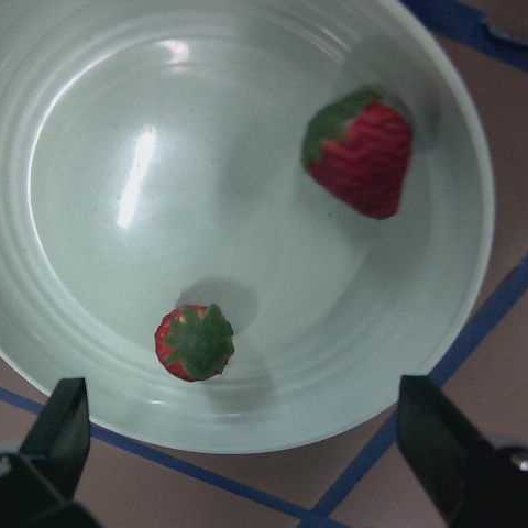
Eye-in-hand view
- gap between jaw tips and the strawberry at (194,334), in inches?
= 1.6
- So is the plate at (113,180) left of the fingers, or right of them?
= left
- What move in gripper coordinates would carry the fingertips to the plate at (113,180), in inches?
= left 1.8, up 2.4, forward 1.8
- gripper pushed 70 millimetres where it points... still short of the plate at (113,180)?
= no
